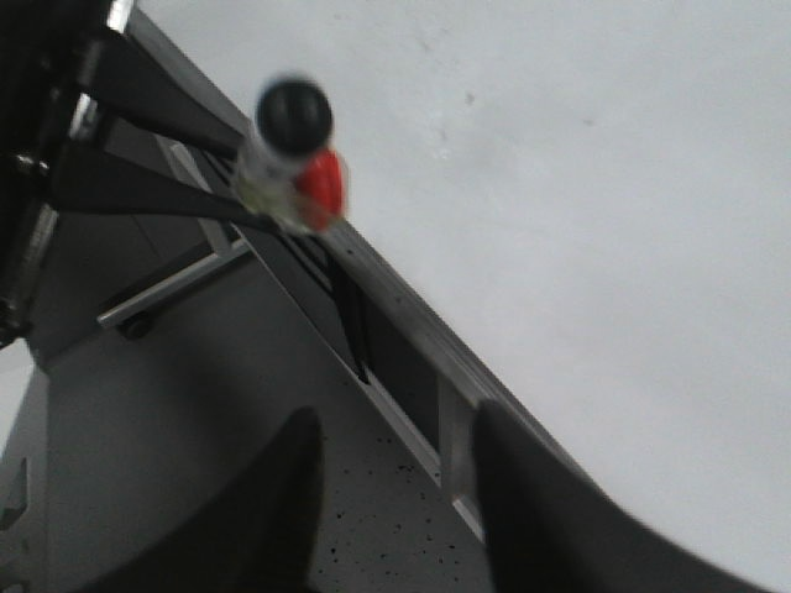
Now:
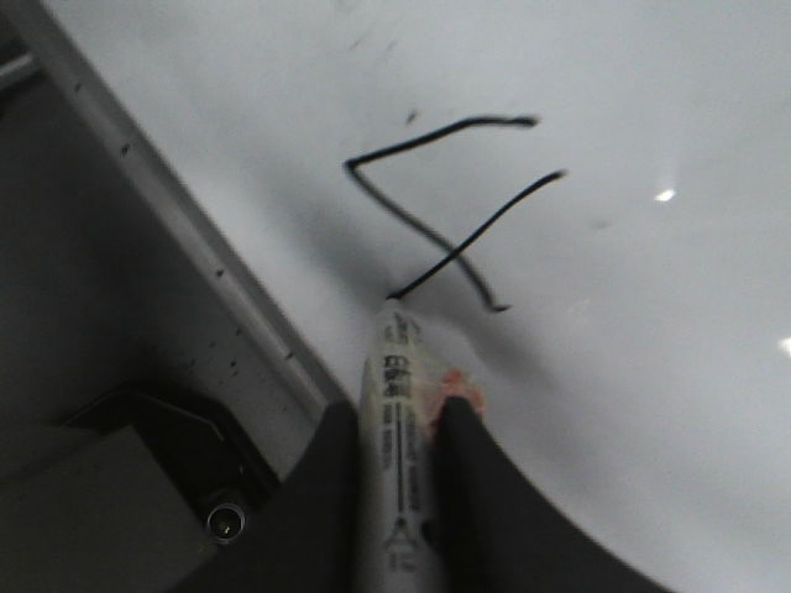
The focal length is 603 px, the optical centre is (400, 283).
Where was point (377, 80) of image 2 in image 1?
[446, 94]
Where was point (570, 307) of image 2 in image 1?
[584, 187]
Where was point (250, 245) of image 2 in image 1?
[368, 228]
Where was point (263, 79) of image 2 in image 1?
[377, 118]
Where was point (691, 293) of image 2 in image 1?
[656, 148]
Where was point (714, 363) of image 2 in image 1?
[683, 188]
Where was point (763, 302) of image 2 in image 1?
[701, 136]
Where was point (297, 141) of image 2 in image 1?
[398, 148]
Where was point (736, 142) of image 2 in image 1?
[658, 52]
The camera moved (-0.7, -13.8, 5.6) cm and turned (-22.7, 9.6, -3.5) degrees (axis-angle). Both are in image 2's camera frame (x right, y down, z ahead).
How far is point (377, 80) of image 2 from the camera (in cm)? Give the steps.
Same point in image 1: (446, 94)
Lens distortion: small
With the camera's turn undone = (446, 94) rotated by (22.7, -9.6, 3.5) degrees = (365, -224)
Shift in y = -224 - 80 = -304 px
Pixels from centre = -224 - 283 = -507 px
Depth = (focal length * move down - pixels from centre * move ahead) / shift = (603 * (-13.8) - (-507) * 5.6) / (-304) = (-8321.4 - (-2839.2)) / (-304) = -5482.2 / (-304) = 18.0 cm
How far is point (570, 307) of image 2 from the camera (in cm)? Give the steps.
Same point in image 1: (584, 187)
Lens distortion: small
With the camera's turn undone = (584, 187) rotated by (22.7, -9.6, 3.5) degrees = (510, -70)
Shift in y = -70 - 307 = -377 px
Pixels from centre = -70 - 283 = -353 px
Depth = (focal length * move down - pixels from centre * move ahead) / shift = (603 * (-13.8) - (-353) * 5.6) / (-377) = (-8321.4 - (-1976.8)) / (-377) = -6344.6 / (-377) = 16.8 cm
